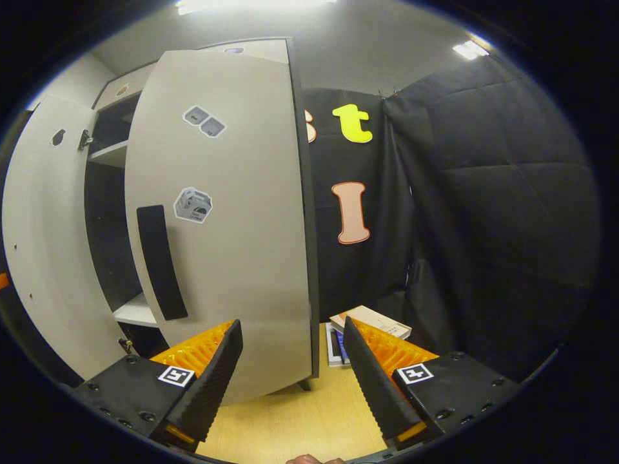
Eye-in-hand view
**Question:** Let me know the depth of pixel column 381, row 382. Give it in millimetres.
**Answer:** approximately 64mm

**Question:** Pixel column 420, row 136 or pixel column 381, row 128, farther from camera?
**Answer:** pixel column 381, row 128

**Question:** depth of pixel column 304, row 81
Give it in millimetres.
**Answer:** approximately 841mm

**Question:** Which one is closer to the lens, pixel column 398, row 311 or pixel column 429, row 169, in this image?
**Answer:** pixel column 429, row 169

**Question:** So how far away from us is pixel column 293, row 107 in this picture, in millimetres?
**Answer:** approximately 286mm

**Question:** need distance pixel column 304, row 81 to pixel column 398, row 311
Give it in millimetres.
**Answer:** approximately 1480mm

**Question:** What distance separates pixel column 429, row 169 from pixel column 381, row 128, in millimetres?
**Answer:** approximately 411mm

